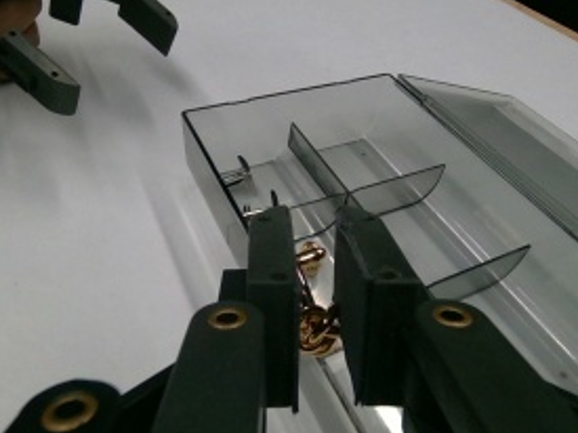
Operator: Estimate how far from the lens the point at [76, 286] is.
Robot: 19.4 cm
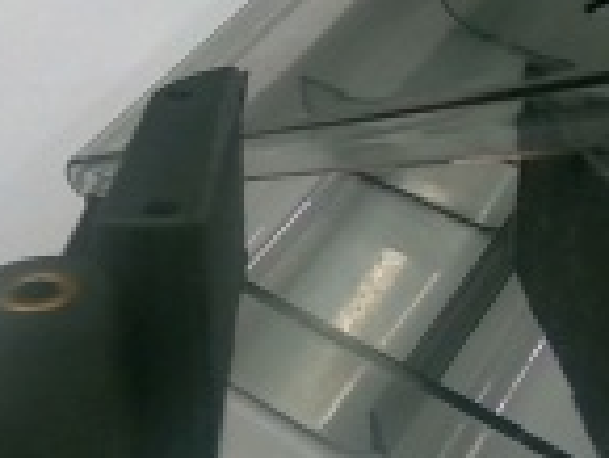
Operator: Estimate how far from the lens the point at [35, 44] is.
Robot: 27.5 cm
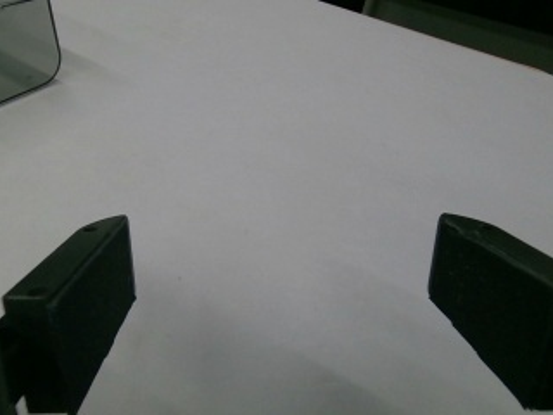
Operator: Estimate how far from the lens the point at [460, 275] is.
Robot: 8.7 cm
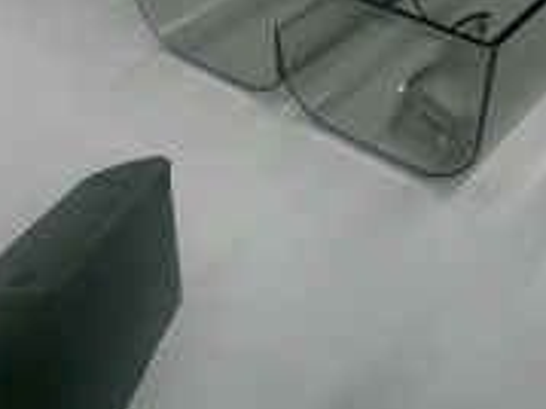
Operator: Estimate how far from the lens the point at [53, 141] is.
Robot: 19.2 cm
